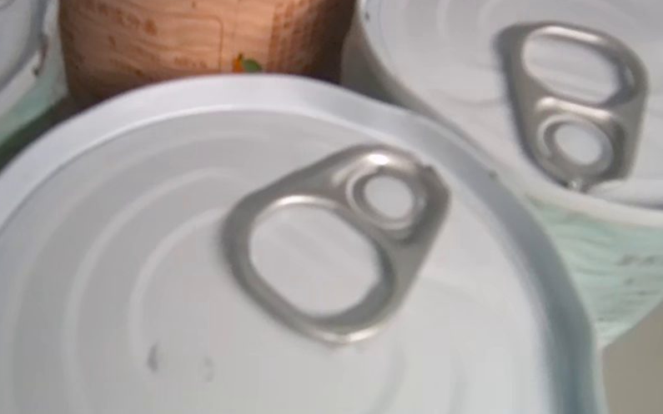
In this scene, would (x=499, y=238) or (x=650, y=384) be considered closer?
(x=499, y=238)

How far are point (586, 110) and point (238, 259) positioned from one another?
6.2cm

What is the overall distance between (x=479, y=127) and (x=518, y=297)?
1.05 inches

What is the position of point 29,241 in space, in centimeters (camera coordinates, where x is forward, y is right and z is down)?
(6.3, -3.7, 0.4)

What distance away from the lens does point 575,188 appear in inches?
3.41

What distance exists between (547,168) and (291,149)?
3.7 cm

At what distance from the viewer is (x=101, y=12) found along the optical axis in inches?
4.14

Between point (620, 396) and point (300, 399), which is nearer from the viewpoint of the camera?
point (300, 399)

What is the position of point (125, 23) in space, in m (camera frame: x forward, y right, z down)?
(0.105, -0.040, -0.032)

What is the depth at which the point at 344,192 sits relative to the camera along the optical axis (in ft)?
0.25

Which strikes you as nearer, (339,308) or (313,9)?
(339,308)

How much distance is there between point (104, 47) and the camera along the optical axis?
11.1 centimetres

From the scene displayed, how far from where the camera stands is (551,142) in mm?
92

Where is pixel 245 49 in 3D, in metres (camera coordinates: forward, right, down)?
(0.111, -0.018, -0.028)

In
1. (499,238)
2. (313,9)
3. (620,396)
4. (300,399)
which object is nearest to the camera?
(300,399)

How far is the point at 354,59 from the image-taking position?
0.10 meters

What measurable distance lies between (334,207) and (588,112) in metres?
0.05

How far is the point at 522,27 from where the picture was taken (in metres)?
0.11

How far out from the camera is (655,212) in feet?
0.28

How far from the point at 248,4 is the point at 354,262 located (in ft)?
0.19

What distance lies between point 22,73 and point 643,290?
3.97 inches

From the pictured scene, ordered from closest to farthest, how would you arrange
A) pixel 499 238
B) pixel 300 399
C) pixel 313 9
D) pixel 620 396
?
1. pixel 300 399
2. pixel 499 238
3. pixel 313 9
4. pixel 620 396

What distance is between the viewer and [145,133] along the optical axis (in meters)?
0.08
